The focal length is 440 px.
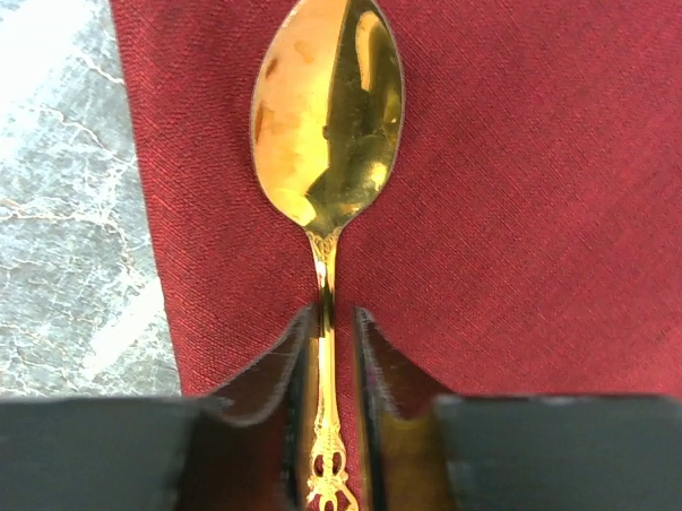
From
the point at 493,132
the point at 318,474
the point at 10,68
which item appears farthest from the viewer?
the point at 318,474

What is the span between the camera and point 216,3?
0.12 m

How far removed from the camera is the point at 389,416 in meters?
0.06

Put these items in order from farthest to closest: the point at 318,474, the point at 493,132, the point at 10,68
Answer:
1. the point at 318,474
2. the point at 493,132
3. the point at 10,68

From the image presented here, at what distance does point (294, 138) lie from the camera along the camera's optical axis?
12.0 centimetres

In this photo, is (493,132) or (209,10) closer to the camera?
(209,10)

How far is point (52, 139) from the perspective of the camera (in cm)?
12.0

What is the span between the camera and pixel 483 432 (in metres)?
0.03

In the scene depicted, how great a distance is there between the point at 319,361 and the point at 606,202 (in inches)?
4.76

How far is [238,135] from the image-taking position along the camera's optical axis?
12.8cm

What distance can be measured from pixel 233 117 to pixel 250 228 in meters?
0.03

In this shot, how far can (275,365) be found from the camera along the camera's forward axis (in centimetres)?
9.6

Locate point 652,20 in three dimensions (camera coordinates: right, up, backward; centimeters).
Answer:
(10.2, 7.7, -14.4)

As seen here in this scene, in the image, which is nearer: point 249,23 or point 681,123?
point 249,23

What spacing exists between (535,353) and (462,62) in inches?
4.63

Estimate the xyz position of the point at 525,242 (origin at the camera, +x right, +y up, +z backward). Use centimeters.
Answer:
(6.8, 0.5, -16.2)

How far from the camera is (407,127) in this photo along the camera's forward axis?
13.8 cm

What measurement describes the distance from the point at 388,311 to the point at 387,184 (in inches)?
1.79

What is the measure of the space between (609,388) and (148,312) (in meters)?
0.20

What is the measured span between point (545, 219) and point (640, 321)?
75 mm

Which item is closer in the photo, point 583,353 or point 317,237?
point 317,237

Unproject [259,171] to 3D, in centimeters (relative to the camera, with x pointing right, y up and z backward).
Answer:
(-2.3, 2.4, -12.4)

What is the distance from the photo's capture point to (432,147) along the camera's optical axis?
142mm
